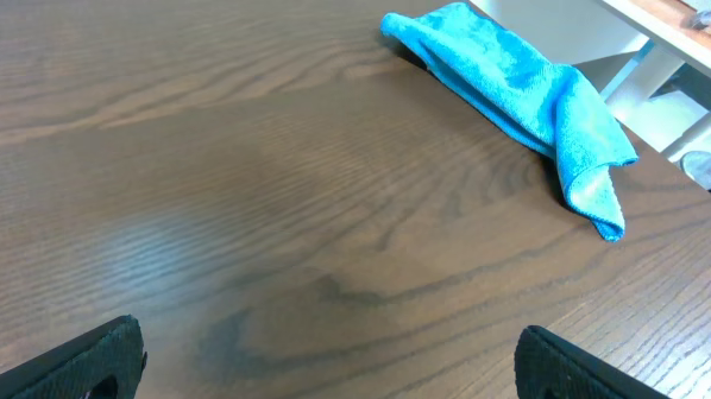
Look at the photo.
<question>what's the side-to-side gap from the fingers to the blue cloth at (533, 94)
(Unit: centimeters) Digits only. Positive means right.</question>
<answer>19.6</answer>
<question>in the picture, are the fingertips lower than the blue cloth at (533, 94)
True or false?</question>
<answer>true</answer>
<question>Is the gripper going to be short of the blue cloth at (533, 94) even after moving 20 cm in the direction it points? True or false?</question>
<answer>true</answer>
